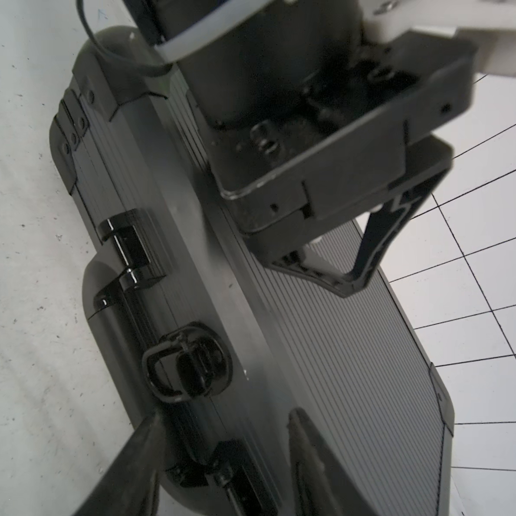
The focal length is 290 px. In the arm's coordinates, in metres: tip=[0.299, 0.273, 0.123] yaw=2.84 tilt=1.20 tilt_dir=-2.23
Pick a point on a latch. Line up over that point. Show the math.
Latch: at (188, 365)
Where the gripper would land: (97, 443)
Offset right in the image: about 0.003 m
Offset up in the image: about 0.025 m
Image right, in the arm's axes = (cos(yaw), sin(yaw)) = (cos(2.84), sin(2.84)) = (-0.955, 0.297)
Image up, in the arm's axes = (-sin(yaw), cos(yaw)) = (-0.297, -0.955)
Move = offset right * image right + offset up * image up = 0.003 * (-0.955, 0.297) + 0.025 * (-0.297, -0.955) = (-0.010, -0.023) m
New position = tip + move = (0.299, 0.273) + (-0.010, -0.023) = (0.289, 0.250) m
Distance to move = sqrt((-0.010)^2 + (-0.023)^2) = 0.025 m
Lined up before the move (within 0.02 m)? 0.025 >= 0.02, so no
